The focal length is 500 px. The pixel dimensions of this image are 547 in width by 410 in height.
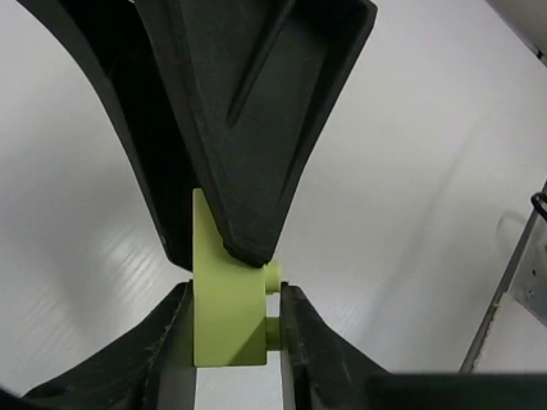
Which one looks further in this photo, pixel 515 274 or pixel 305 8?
pixel 515 274

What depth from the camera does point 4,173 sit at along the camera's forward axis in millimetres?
352

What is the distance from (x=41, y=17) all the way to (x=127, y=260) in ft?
0.743

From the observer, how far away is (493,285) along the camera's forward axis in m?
0.514

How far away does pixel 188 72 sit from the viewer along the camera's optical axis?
0.126 metres

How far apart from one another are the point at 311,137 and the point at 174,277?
26.4cm

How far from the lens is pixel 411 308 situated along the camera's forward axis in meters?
0.462

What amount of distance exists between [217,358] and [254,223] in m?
0.036

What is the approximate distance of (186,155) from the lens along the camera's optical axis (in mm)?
166

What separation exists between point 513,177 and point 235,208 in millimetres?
531

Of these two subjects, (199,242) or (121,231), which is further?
(121,231)

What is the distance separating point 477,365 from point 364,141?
24.0 cm

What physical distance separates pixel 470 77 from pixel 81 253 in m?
0.479

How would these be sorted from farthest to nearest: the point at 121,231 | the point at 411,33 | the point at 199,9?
the point at 411,33 → the point at 121,231 → the point at 199,9

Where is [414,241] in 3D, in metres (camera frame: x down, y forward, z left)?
(0.036, 0.487, -0.136)

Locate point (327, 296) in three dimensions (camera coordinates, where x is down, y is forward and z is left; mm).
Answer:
(79, 428, -46)

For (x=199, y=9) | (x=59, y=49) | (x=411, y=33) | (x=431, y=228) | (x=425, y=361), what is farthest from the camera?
(x=411, y=33)

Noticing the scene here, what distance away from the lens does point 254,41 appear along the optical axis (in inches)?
5.37

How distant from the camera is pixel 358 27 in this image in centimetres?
14.6

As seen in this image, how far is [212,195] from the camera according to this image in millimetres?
128

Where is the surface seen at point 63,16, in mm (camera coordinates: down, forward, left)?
(-60, 161, 67)

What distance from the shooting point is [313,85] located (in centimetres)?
14.5

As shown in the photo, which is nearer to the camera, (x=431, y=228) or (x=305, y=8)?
(x=305, y=8)
